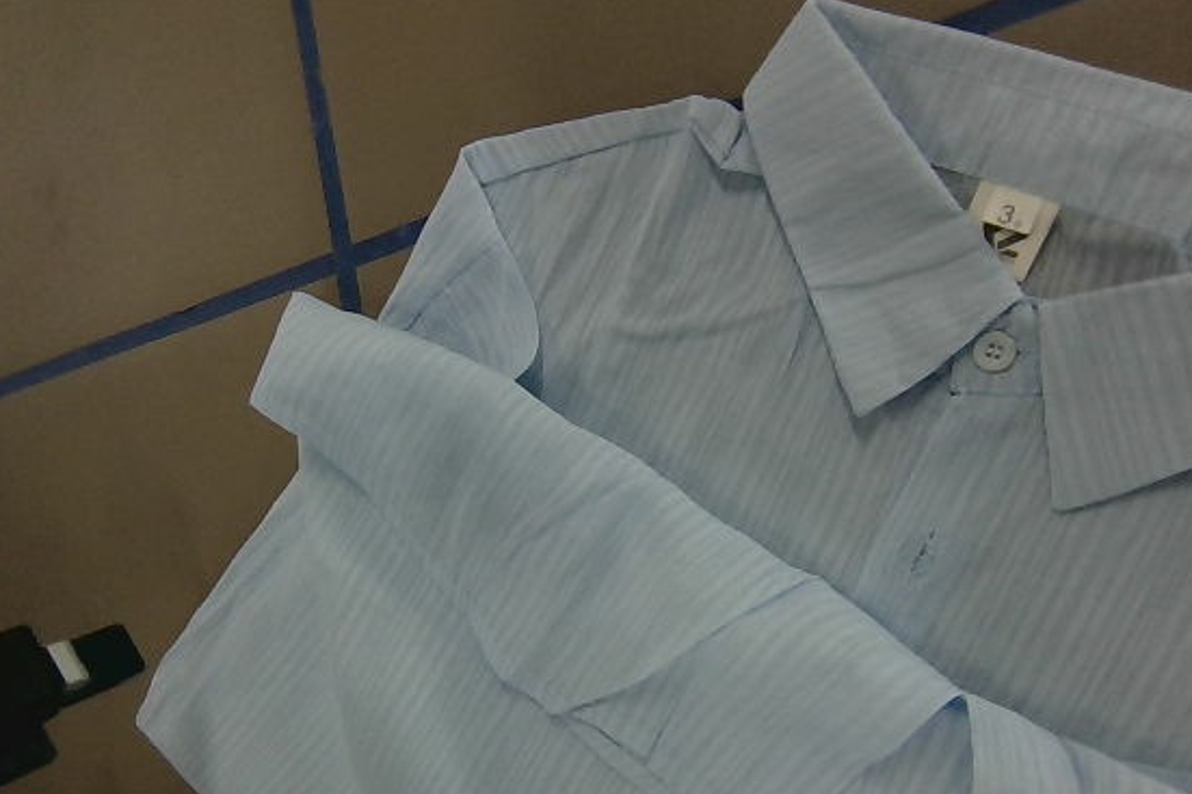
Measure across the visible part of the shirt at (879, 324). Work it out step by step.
True span ≈ 17.8 cm
Edge pixels: (813, 570), (958, 33)
Span in pixels = √((958 − 813)² + (570 − 33)²) = 556 px
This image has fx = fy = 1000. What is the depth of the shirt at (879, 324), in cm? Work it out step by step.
Distance from the camera = focal length × true span ÷ span in pixels = 1000 × 17.8 ÷ 556 = 32.0 cm
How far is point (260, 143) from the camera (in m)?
0.446
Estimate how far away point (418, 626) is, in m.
0.388
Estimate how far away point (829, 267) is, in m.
0.331
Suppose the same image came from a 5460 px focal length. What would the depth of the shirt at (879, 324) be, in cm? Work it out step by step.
Distance from the camera = focal length × true span ÷ span in pixels = 5460 × 17.8 ÷ 556 = 174.8 cm
